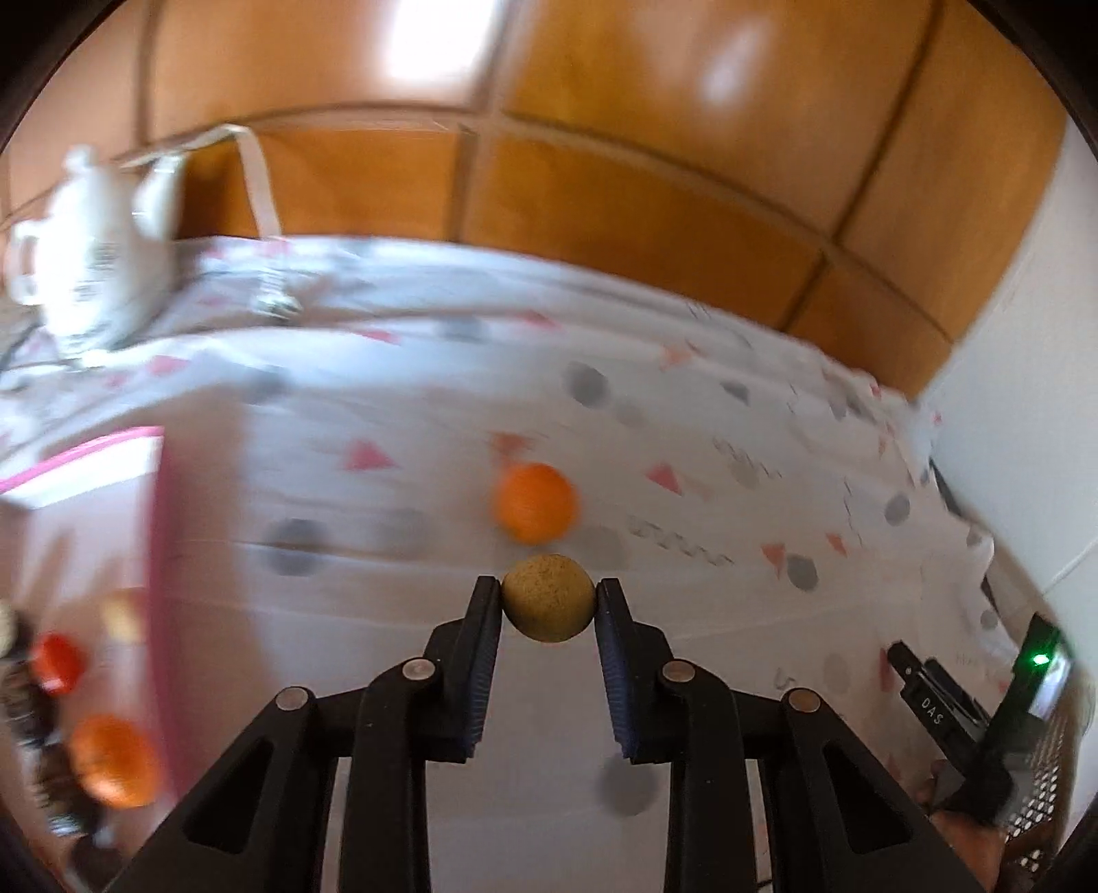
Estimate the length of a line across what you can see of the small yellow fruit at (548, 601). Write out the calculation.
Physical span ≈ 2.5 cm
Endpoints: (544, 554), (553, 643)
Span in pixels = √((553 - 544)² + (643 - 554)²) = 89 px
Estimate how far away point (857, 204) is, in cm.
29.0
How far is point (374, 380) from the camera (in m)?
0.24
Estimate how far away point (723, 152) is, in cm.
27.2
